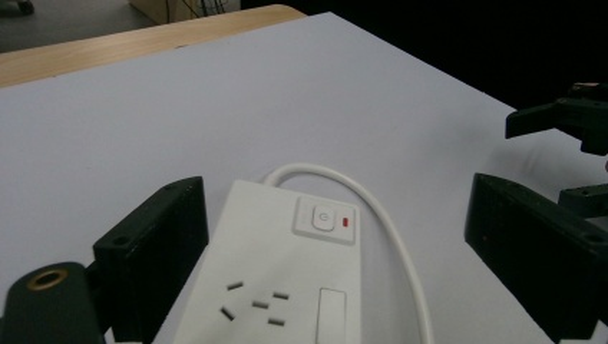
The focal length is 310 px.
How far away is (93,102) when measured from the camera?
25.8 cm

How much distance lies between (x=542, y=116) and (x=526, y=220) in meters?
0.25

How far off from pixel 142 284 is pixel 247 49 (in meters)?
0.35

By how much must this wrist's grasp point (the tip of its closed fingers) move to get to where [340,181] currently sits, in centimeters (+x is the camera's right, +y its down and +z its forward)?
(1.9, 0.0, 13.2)

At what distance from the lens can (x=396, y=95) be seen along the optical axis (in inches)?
14.20

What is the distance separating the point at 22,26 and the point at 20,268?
5.779ft

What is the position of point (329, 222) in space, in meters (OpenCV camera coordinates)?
(0.015, 0.031, 0.188)

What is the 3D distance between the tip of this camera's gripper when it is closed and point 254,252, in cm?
7.4

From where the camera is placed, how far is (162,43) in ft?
1.22

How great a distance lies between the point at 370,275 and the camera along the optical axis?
7.82 inches

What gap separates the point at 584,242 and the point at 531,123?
10.21 inches

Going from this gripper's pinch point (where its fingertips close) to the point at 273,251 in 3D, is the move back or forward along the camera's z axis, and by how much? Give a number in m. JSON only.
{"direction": "forward", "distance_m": 0.057}

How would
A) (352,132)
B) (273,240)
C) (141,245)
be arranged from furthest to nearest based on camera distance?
(352,132) → (273,240) → (141,245)

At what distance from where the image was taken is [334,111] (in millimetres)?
316

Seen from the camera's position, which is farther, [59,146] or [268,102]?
[268,102]

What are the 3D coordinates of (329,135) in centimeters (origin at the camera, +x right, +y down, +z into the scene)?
(2.3, -3.4, 28.7)

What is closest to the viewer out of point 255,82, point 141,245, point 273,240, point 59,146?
point 141,245

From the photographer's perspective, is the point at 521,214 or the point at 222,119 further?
the point at 222,119

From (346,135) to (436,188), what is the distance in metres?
0.09

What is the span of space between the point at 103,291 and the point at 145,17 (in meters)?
1.94

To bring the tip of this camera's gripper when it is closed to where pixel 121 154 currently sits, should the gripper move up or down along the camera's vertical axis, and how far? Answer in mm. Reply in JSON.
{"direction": "up", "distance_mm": 21}

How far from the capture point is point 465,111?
1.203 feet

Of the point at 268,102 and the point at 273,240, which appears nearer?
the point at 273,240

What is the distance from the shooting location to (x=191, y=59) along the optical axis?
0.33 m

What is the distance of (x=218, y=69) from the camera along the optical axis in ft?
1.07

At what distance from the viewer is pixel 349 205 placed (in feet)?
0.67

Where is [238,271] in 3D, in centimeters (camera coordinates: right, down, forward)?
(-3.4, 5.1, 15.9)
